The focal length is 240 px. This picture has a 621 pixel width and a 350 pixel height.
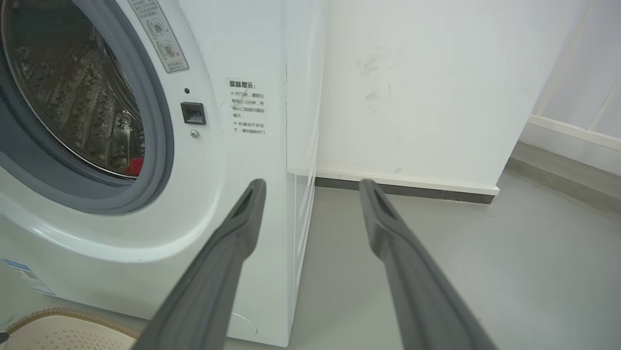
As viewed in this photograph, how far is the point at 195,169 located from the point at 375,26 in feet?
2.20

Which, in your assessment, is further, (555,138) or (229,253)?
(555,138)

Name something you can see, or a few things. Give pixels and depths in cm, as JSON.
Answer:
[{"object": "baseboard", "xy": [407, 187], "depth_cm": 93.0}]

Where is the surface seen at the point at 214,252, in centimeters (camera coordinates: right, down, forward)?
(-3.0, 2.5, 7.4)

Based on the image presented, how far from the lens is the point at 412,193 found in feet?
3.09

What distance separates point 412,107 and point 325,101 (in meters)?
0.29

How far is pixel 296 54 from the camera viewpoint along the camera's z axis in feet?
0.75

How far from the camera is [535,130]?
4.048 feet

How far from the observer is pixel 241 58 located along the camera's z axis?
0.637 feet

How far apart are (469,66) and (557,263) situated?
25.85 inches

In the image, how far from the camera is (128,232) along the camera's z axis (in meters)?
0.37

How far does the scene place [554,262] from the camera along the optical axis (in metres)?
0.69

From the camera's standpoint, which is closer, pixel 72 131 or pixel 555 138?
pixel 72 131

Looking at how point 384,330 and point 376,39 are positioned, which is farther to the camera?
point 376,39

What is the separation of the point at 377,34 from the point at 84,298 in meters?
0.99

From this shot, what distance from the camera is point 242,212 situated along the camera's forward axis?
9.3 centimetres

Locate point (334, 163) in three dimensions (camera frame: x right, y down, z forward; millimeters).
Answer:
(99, -38, 940)

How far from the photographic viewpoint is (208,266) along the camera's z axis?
0.07m
